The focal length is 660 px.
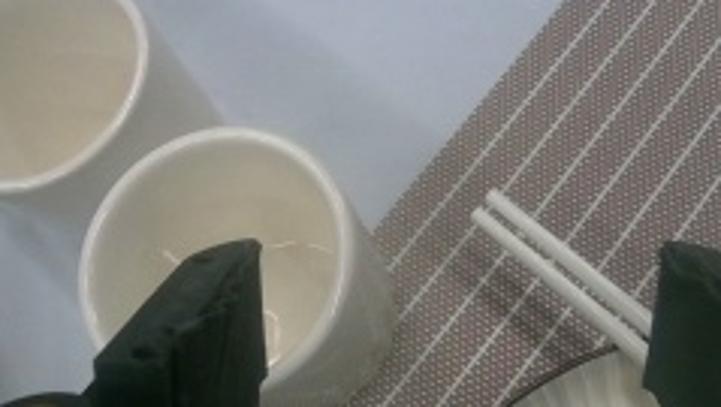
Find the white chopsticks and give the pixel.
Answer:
(559, 272)

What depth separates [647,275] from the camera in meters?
0.191

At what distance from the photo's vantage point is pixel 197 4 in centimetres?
25.5

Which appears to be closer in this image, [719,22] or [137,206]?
[137,206]

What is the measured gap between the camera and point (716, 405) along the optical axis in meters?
0.080

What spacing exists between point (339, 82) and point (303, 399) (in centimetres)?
11.7

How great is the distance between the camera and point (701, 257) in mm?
88

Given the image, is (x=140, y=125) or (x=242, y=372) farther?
(x=140, y=125)

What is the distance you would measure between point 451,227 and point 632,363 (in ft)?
0.232

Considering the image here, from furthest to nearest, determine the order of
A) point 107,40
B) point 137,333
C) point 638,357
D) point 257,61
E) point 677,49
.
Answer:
point 257,61 → point 677,49 → point 107,40 → point 638,357 → point 137,333

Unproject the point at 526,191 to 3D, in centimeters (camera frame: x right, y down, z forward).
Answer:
(5.3, -0.4, 20.7)

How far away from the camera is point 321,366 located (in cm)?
14.2

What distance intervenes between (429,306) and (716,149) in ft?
0.336

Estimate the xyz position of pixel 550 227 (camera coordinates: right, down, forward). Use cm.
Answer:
(5.9, 0.8, 20.1)

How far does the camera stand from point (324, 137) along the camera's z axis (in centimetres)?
22.6

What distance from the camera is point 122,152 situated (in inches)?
6.47

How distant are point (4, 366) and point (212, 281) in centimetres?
17.3

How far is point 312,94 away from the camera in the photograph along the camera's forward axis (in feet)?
0.764
